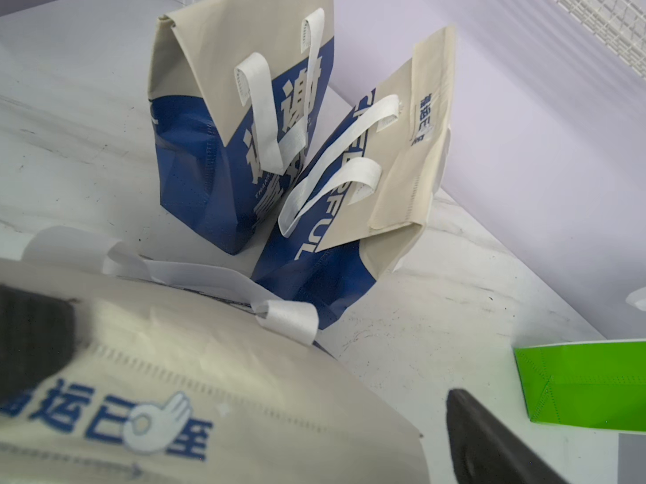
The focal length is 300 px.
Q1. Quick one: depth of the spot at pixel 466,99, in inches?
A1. It's 19.1 in away.

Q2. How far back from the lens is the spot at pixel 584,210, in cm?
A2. Estimated at 49.6 cm.

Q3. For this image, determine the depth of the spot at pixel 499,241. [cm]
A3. Estimated at 59.1 cm.

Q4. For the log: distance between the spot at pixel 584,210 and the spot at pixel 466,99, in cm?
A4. Just about 25.6 cm.

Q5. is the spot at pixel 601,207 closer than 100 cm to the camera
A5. Yes.

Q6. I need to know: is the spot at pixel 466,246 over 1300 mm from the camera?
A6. No.

